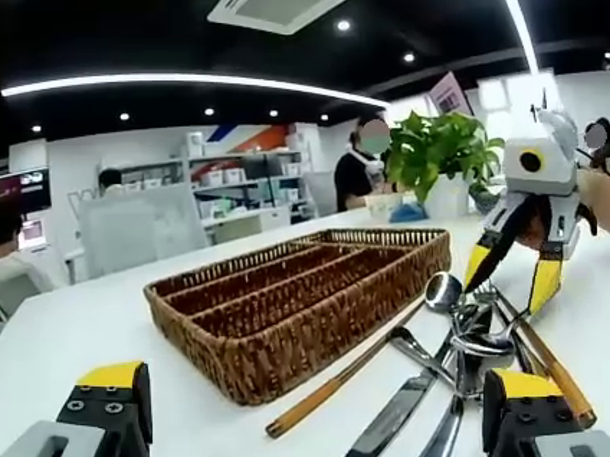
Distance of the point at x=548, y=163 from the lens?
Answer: 210 millimeters.
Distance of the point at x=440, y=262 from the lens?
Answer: 361 millimeters.
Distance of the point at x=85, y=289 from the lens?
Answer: 614 millimeters.
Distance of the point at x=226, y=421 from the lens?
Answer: 164 millimeters.
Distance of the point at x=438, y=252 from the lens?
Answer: 356 millimeters.
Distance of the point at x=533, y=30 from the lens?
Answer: 2332 millimeters.
